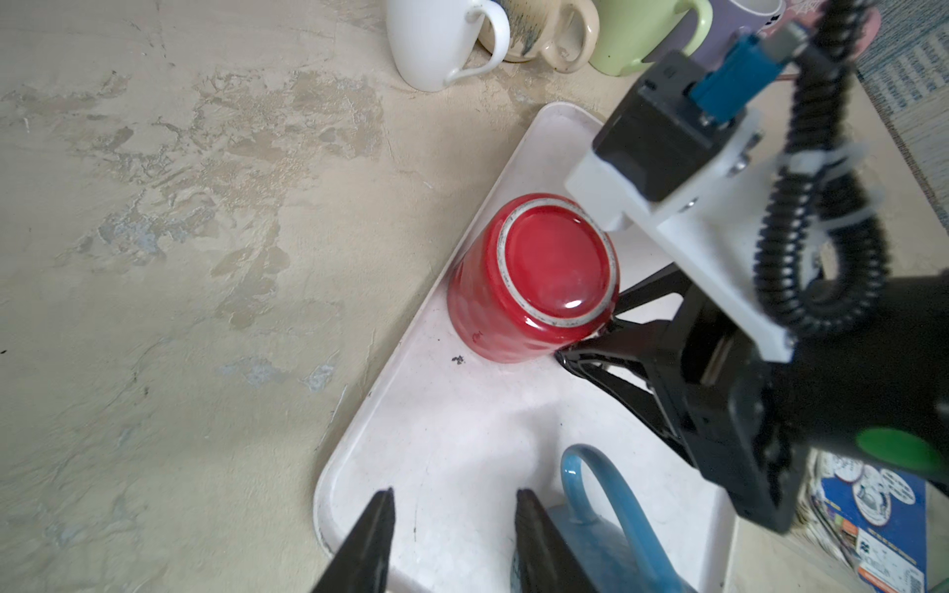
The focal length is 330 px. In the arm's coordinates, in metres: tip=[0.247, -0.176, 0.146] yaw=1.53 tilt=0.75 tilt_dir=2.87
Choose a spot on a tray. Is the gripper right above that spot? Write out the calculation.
Tray: at (459, 433)
Going straight down, the gripper lands at: (411, 422)
Offset right in the picture ≈ 0.033 m
Offset up in the picture ≈ -0.008 m
Picture right, in the arm's axes = (cos(yaw), sin(yaw)) = (cos(1.53), sin(1.53)) = (0.041, 0.999)
Picture up, in the arm's axes = (-sin(yaw), cos(yaw)) = (-0.999, 0.041)
Move = offset right * picture right + offset up * picture up = 0.033 * (0.041, 0.999) + (-0.008) * (-0.999, 0.041) = (0.009, 0.033) m
New position = tip + move = (0.247, -0.176) + (0.009, 0.033) = (0.256, -0.143) m
Length of the move = sqrt(0.009^2 + 0.033^2) = 0.034 m
Lined up (within 0.02 m)? 0.034 >= 0.02, so no
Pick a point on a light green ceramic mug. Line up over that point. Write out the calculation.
Light green ceramic mug: at (637, 23)
Going straight down, the gripper lands at: (411, 422)
Offset right in the picture ≈ 0.197 m
Offset up in the picture ≈ 0.319 m
Picture right, in the arm's axes = (cos(yaw), sin(yaw)) = (cos(1.53), sin(1.53)) = (0.041, 0.999)
Picture up, in the arm's axes = (-sin(yaw), cos(yaw)) = (-0.999, 0.041)
Move = offset right * picture right + offset up * picture up = 0.197 * (0.041, 0.999) + 0.319 * (-0.999, 0.041) = (-0.311, 0.210) m
New position = tip + move = (0.247, -0.176) + (-0.311, 0.210) = (-0.064, 0.034) m
Length of the move = sqrt((-0.311)^2 + 0.210^2) = 0.375 m
Already lined up (within 0.02 m)? 0.375 >= 0.02, so no
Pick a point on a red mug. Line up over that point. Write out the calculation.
Red mug: at (535, 280)
Going straight down, the gripper lands at: (411, 422)
Offset right in the picture ≈ 0.055 m
Offset up in the picture ≈ 0.071 m
Picture right, in the arm's axes = (cos(yaw), sin(yaw)) = (cos(1.53), sin(1.53)) = (0.041, 0.999)
Picture up, in the arm's axes = (-sin(yaw), cos(yaw)) = (-0.999, 0.041)
Move = offset right * picture right + offset up * picture up = 0.055 * (0.041, 0.999) + 0.071 * (-0.999, 0.041) = (-0.069, 0.058) m
New position = tip + move = (0.247, -0.176) + (-0.069, 0.058) = (0.178, -0.118) m
Length of the move = sqrt((-0.069)^2 + 0.058^2) = 0.090 m
Already lined up (within 0.02 m)? 0.090 >= 0.02, so no
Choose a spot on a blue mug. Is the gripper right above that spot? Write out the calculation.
Blue mug: at (624, 561)
Going straight down, the gripper lands at: (411, 422)
Offset right in the picture ≈ 0.097 m
Offset up in the picture ≈ -0.054 m
Picture right, in the arm's axes = (cos(yaw), sin(yaw)) = (cos(1.53), sin(1.53)) = (0.041, 0.999)
Picture up, in the arm's axes = (-sin(yaw), cos(yaw)) = (-0.999, 0.041)
Move = offset right * picture right + offset up * picture up = 0.097 * (0.041, 0.999) + (-0.054) * (-0.999, 0.041) = (0.058, 0.095) m
New position = tip + move = (0.247, -0.176) + (0.058, 0.095) = (0.305, -0.081) m
Length of the move = sqrt(0.058^2 + 0.095^2) = 0.111 m
Lined up (within 0.02 m)? 0.111 >= 0.02, so no
